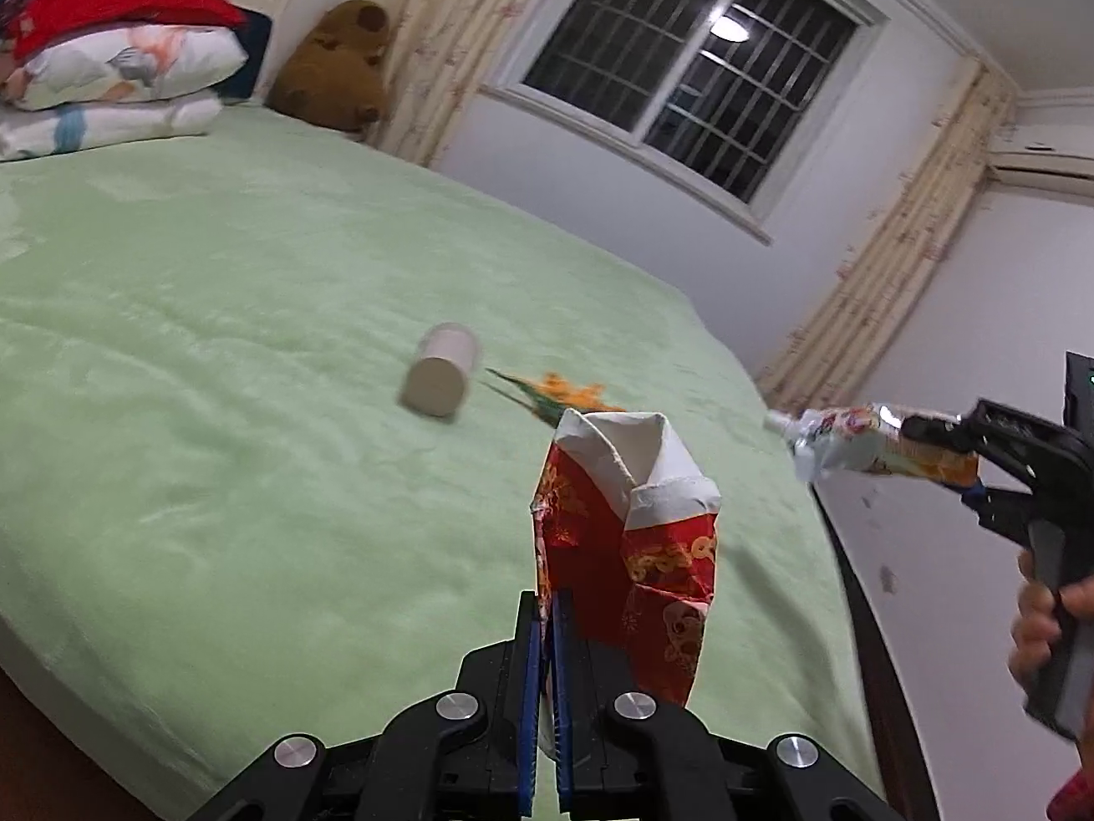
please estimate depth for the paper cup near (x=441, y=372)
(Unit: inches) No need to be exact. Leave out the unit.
14
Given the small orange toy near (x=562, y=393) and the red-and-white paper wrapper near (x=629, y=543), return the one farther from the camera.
small orange toy
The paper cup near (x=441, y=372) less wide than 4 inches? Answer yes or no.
Yes.
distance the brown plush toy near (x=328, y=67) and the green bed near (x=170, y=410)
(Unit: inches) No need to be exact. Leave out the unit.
90
